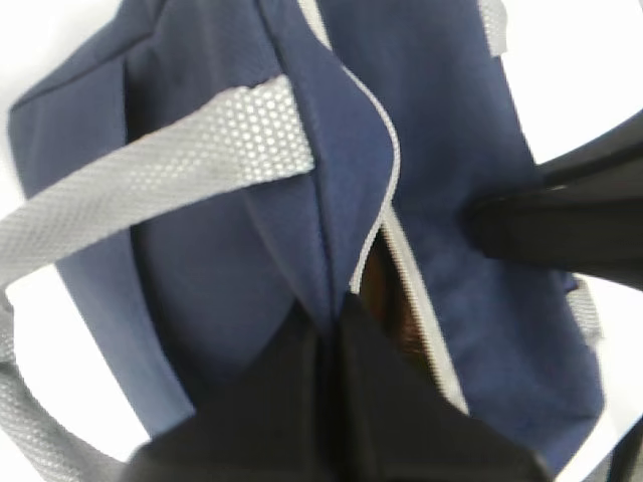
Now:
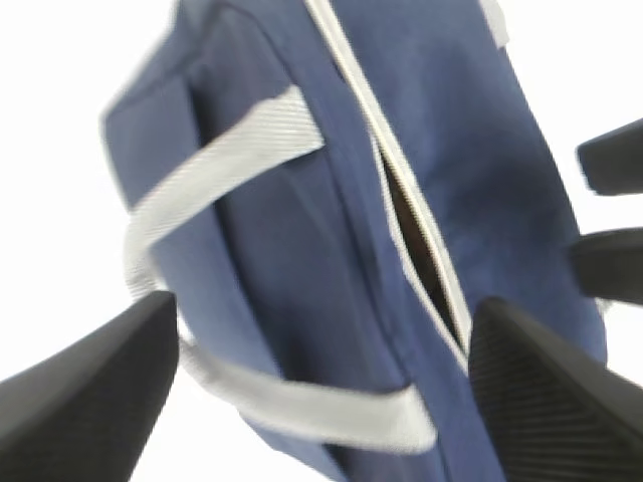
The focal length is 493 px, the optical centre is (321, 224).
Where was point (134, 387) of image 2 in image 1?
on the gripper
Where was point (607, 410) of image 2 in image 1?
on the gripper
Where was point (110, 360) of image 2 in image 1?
on the gripper
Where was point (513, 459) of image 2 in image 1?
on the gripper
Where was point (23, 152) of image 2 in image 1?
out of view
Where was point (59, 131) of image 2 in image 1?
out of view
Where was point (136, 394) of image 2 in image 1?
on the gripper
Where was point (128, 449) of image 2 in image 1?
on the gripper
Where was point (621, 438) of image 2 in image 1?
on the gripper
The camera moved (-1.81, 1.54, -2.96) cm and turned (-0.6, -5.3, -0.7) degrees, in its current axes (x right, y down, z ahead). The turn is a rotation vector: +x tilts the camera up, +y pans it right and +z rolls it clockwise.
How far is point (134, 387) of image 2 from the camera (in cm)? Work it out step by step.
Same point in image 1: it moves with the camera, so can't triangulate
Depth ~ 9.6 cm
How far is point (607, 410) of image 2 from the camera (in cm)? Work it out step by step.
Same point in image 1: it moves with the camera, so can't triangulate
Depth ~ 7.3 cm
